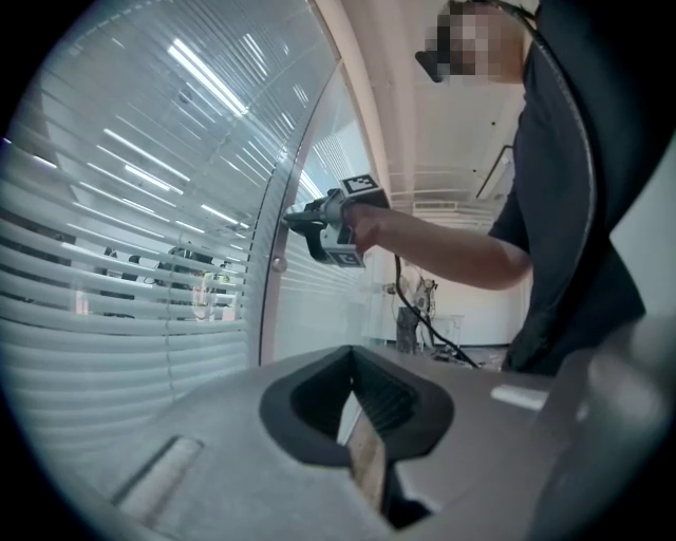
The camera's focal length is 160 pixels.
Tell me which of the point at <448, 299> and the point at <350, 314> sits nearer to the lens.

I'd say the point at <350, 314>.

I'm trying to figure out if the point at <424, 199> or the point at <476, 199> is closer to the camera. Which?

Should be the point at <476, 199>.

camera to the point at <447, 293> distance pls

It's about 2.73m away.

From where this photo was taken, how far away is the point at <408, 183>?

The point at <408, 183> sits about 2.80m away.

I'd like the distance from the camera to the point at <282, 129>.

Roughly 0.30m from the viewpoint.

